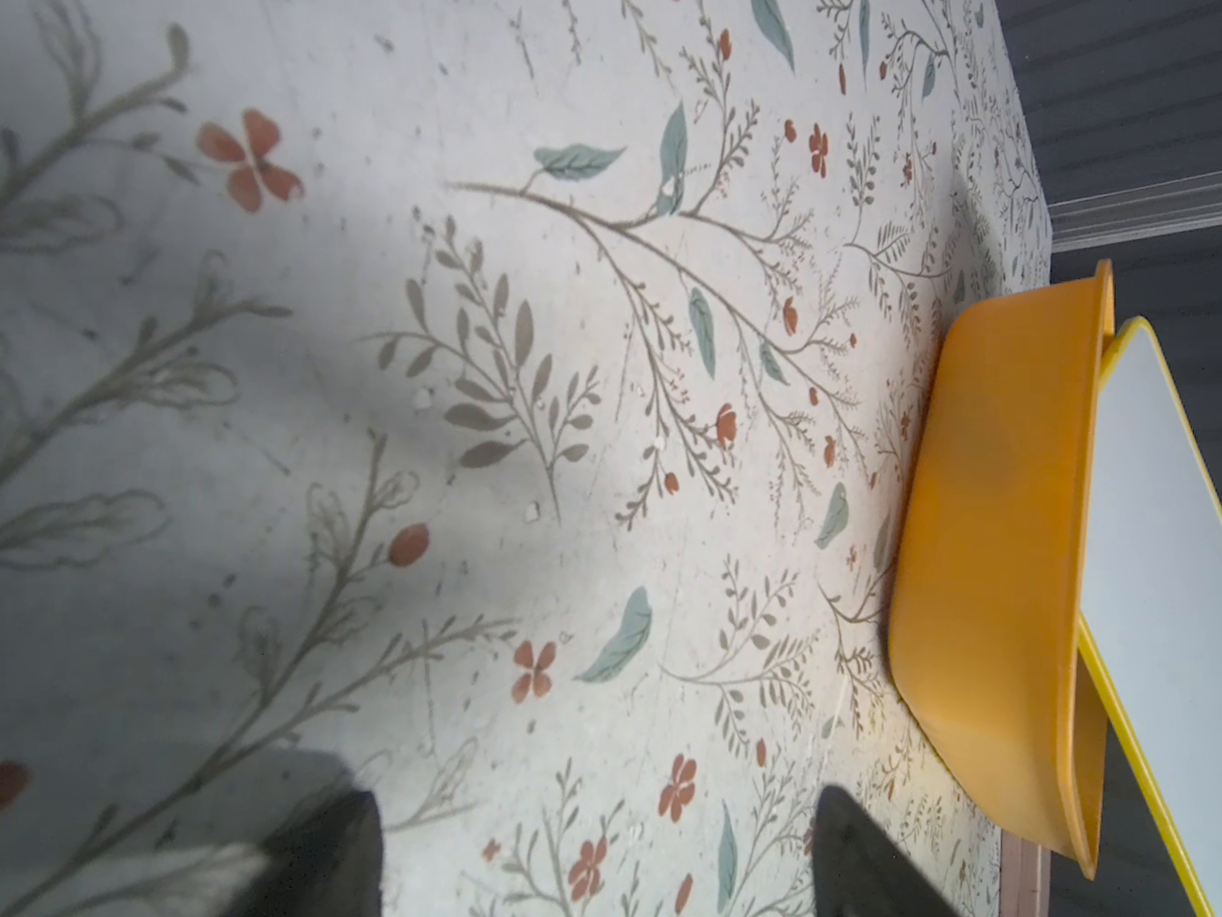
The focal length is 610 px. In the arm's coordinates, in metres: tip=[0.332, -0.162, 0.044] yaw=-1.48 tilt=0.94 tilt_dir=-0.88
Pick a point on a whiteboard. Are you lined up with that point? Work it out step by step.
Whiteboard: at (1184, 657)
Where the gripper would land if lowered straight down: (481, 764)
Offset right in the image ≈ 0.356 m
Offset up in the image ≈ -0.035 m (measured in the arm's xy plane; from this camera angle, the point appears above the landing spot)
Image right, in the arm's axes = (cos(yaw), sin(yaw)) = (cos(-1.48), sin(-1.48)) = (0.091, -0.996)
Image up, in the arm's axes = (-sin(yaw), cos(yaw)) = (0.996, 0.091)
Move = offset right × image right + offset up × image up = 0.356 × (0.091, -0.996) + (-0.035) × (0.996, 0.091) = (-0.002, -0.358) m
Target = tip + move = (0.332, -0.162) + (-0.002, -0.358) = (0.330, -0.520) m
Length of the move = √((-0.002)² + (-0.358)²) = 0.358 m
Lined up (within 0.02 m)? 0.358 ≥ 0.02, so no
